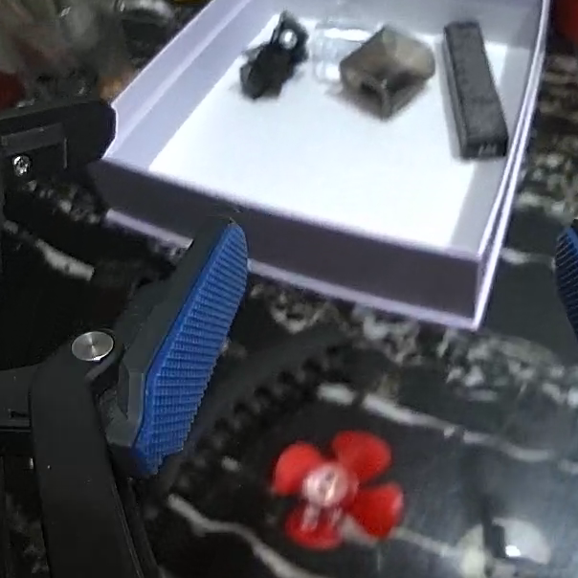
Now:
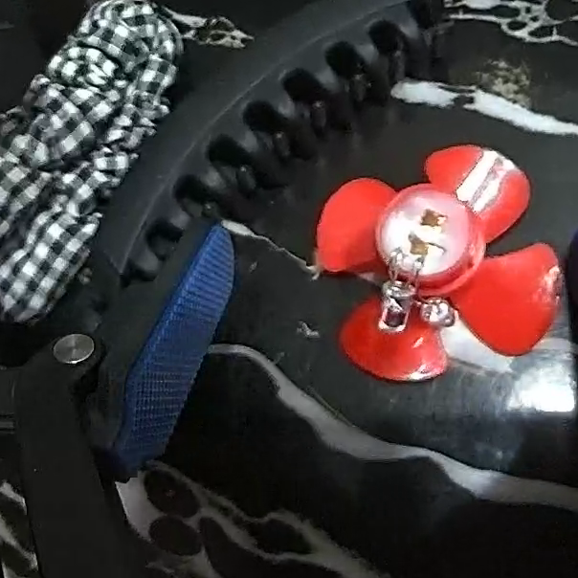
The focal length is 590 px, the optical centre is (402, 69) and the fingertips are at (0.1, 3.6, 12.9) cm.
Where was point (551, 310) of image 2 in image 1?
[398, 519]
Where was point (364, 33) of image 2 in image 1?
[300, 365]
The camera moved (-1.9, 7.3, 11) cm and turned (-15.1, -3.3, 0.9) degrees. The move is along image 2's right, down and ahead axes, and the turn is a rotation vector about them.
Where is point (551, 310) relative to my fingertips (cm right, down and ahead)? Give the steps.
Same point in image 1: (398, 519)
Lens distortion: too large to triangulate
Depth ≈ 11.4 cm
Right of the camera ≈ 3.1 cm
Down from the camera ≈ 5.1 cm
Offset = (right, down, depth) − fingertips = (3.1, 5.1, 11.4) − (0.1, 3.6, 12.9) = (3.0, 1.5, -1.5) cm
Between the fingers? maybe
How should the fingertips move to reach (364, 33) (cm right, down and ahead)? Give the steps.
Same point in image 1: (300, 365)
Lens distortion: too large to triangulate
Depth ≈ 14.6 cm
Right of the camera = (x − centre x) × depth / focal length = (364 − 402) × 14.6 / 590 = -0.9 cm
Down from the camera = (y − centre y) × depth / focal length = (33 − 69) × 14.6 / 590 = -0.9 cm
Offset = (right, down, depth) − fingertips = (-0.9, -0.9, 14.6) − (0.1, 3.6, 12.9) = (-1.0, -4.5, 1.7) cm
Between the fingers? no
